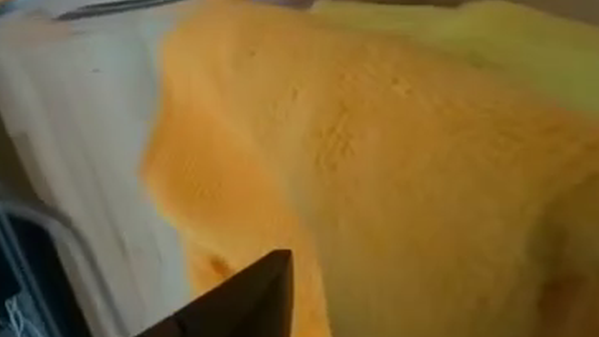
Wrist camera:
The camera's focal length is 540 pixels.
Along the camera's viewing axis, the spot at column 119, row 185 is 28.8 centimetres out.
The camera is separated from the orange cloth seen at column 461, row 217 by 7.7 centimetres.
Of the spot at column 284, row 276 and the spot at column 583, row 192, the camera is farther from the spot at column 284, row 276.
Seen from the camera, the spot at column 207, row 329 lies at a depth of 7.1 centimetres.
